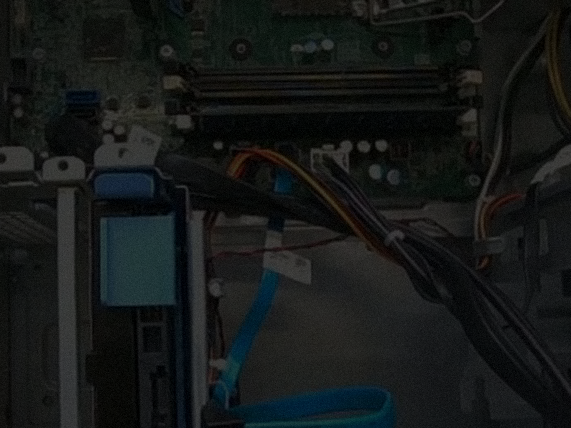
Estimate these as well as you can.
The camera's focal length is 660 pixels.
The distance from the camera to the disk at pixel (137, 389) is 18.6 centimetres.
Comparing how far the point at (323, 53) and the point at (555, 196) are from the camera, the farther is the point at (323, 53).
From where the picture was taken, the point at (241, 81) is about 33.9 centimetres away.
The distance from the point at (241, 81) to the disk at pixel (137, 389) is 19.4 centimetres.
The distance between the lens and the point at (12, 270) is 33.1 centimetres.
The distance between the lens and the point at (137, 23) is 34.7 centimetres.
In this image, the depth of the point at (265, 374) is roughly 34.1 centimetres.
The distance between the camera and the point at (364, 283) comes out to 35.6 centimetres.
